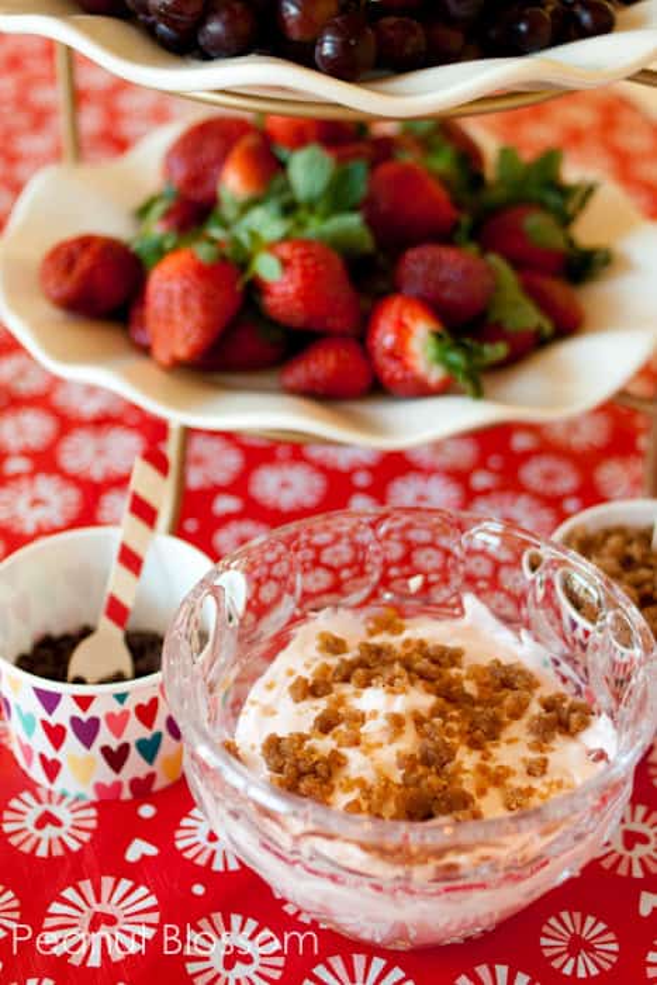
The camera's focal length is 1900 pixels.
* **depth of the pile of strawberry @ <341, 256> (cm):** 73
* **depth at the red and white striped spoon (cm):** 62
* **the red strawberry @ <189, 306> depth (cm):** 70
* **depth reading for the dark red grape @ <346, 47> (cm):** 57
